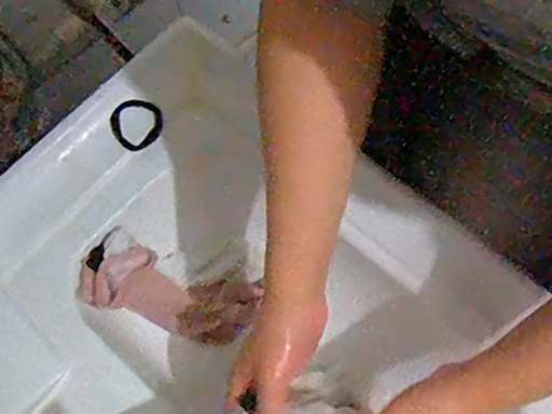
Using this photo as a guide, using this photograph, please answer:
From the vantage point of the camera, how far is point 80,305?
0.56 m

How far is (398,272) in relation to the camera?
0.54 metres

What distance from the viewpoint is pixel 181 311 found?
599mm

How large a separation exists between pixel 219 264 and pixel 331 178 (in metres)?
0.22

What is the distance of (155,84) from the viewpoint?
0.61 metres

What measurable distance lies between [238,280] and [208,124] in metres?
0.16

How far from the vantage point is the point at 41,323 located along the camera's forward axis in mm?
533

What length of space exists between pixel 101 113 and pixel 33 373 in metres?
0.25

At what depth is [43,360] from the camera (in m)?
0.52

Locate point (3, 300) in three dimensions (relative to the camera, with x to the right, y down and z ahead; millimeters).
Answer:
(-239, 82, 525)

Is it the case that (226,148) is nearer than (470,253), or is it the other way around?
(470,253)

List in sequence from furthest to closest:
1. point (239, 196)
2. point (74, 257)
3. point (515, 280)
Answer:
1. point (239, 196)
2. point (74, 257)
3. point (515, 280)

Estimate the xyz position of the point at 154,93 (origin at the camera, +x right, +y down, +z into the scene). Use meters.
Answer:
(-0.122, -0.114, 0.604)

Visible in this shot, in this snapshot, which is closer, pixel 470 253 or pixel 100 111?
pixel 470 253

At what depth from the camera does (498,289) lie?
512 millimetres

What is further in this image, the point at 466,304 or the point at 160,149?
the point at 160,149

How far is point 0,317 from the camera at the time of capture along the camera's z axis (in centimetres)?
52.0

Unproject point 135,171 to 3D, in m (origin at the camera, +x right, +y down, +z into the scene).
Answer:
(-0.137, -0.034, 0.585)

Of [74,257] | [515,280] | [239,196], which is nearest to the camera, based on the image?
[515,280]

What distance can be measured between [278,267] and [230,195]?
197 mm

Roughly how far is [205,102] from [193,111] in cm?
1.5

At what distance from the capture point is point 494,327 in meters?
0.51

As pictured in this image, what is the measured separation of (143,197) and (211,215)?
70 mm
